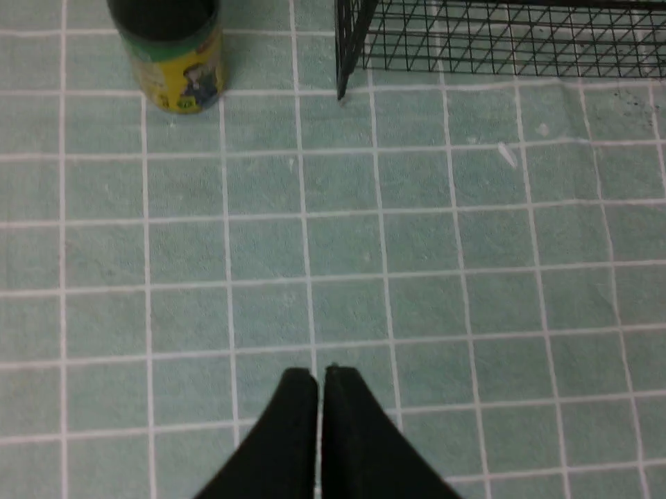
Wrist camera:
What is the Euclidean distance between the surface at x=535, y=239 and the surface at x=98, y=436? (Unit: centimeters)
28.8 cm.
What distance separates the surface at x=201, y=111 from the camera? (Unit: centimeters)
39.4 cm.
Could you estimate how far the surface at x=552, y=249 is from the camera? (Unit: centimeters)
40.3 cm.
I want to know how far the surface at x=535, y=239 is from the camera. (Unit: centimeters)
40.4 cm.
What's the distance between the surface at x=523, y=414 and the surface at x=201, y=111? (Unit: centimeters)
27.1 cm.
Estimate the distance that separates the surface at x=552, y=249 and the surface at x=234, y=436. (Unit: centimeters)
22.8 cm.
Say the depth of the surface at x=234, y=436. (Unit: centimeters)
35.6 cm.
